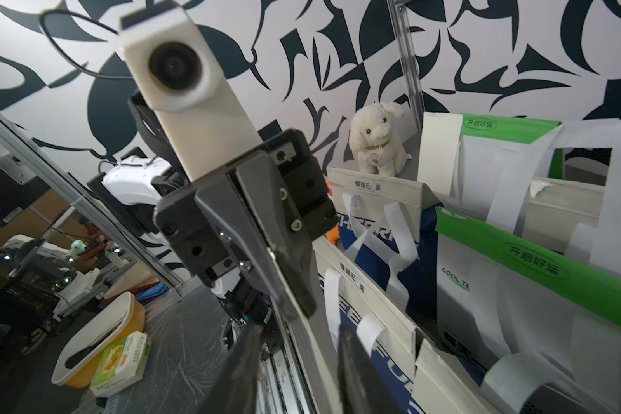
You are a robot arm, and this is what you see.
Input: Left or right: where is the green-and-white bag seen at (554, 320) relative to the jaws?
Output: Right.
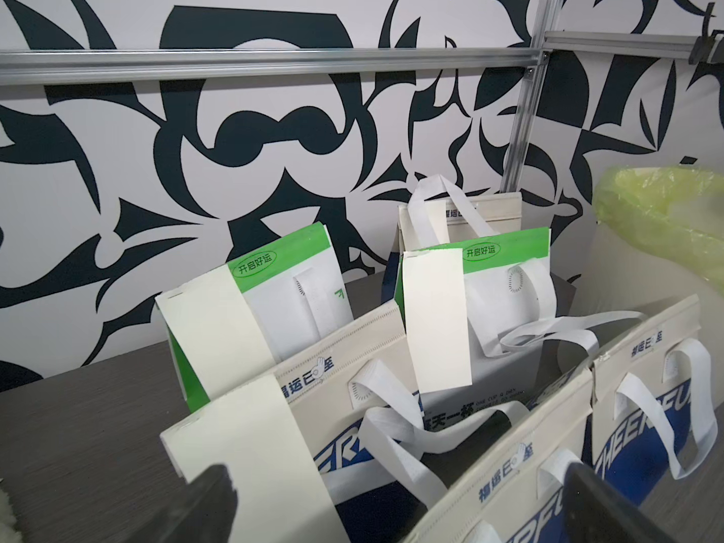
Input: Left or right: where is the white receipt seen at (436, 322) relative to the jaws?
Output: Right.
